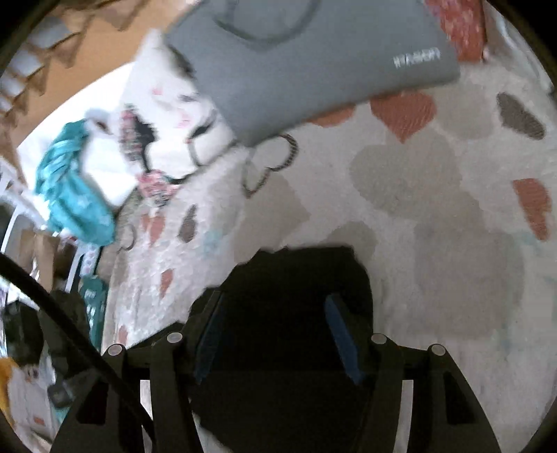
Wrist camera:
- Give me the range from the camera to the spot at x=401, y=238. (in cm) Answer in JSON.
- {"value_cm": 16.0}
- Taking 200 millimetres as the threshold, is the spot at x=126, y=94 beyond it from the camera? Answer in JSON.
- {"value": true}
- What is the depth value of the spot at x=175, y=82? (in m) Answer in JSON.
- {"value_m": 0.294}
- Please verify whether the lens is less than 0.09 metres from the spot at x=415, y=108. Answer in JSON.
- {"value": false}
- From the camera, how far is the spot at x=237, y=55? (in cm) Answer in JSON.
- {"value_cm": 22.9}
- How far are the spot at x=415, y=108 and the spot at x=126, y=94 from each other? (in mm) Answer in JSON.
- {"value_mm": 554}
